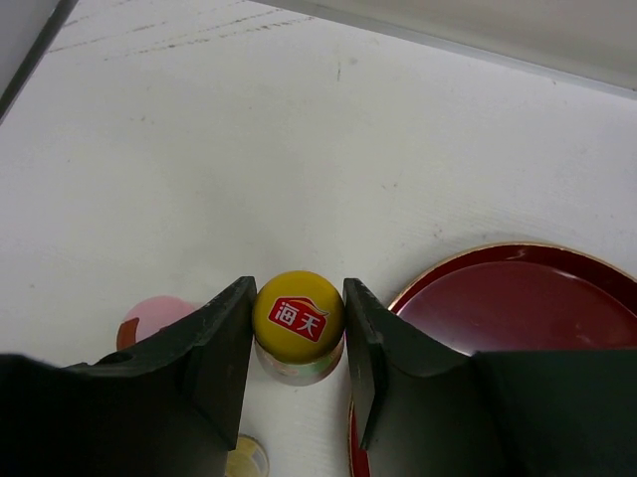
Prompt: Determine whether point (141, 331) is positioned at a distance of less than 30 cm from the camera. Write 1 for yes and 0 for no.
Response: 1

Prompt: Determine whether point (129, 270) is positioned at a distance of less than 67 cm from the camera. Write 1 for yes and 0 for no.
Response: 1

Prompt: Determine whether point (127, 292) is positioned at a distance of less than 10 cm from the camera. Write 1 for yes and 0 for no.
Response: 0

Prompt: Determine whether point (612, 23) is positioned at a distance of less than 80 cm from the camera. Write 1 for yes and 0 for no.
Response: 1

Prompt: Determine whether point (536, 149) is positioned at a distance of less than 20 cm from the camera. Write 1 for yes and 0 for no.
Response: 0

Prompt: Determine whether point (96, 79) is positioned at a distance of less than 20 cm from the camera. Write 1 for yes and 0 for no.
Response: 0

